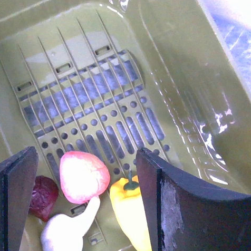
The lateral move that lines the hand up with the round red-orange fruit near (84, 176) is 0.7cm left.
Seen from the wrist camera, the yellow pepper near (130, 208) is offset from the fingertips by 4.6cm right.
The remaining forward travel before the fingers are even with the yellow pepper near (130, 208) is 1.3cm.
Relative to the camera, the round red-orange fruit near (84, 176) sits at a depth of 27.4cm.
